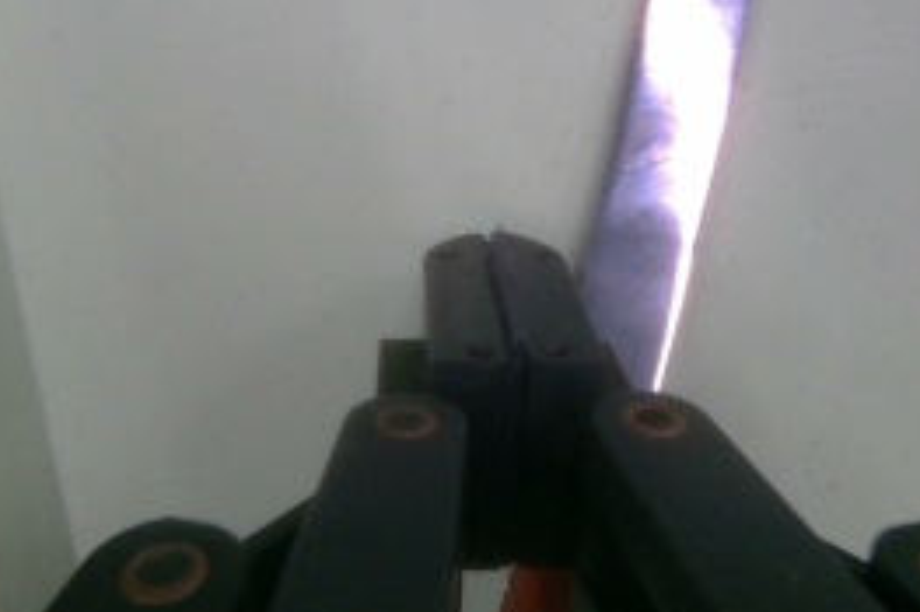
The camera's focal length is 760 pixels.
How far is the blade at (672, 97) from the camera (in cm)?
10.9
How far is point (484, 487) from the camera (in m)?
0.077
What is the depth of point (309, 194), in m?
0.117
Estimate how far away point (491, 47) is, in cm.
11.6
